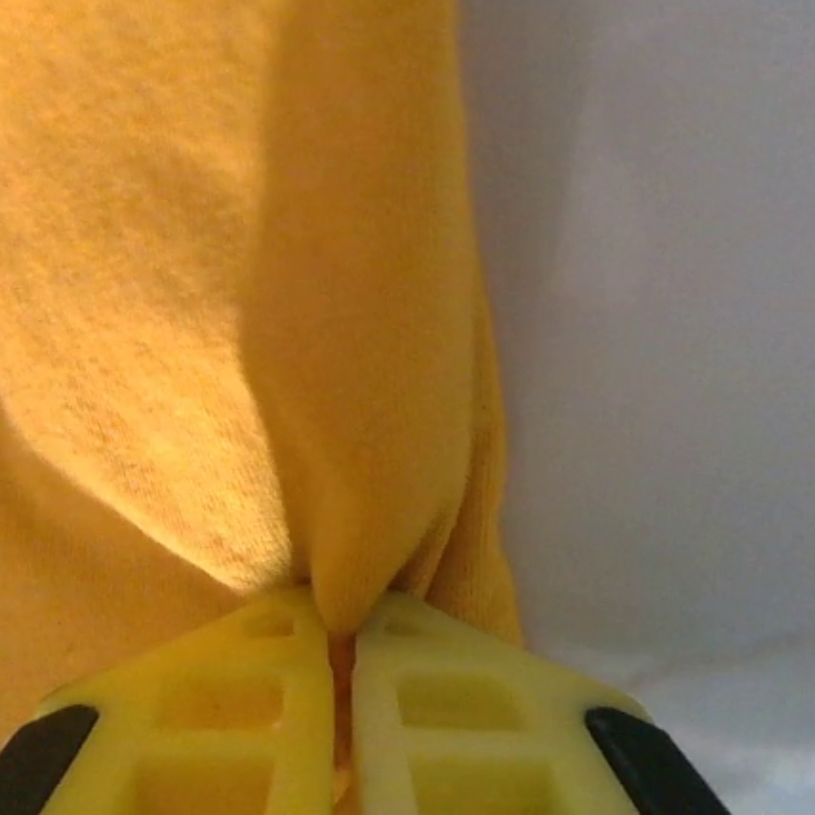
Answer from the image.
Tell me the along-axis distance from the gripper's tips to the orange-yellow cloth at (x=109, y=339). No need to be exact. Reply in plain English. The orange-yellow cloth at (x=109, y=339) lies ahead of the gripper tips, along the gripper axis, by 2cm.
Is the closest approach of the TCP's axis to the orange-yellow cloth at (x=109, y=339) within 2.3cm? nope
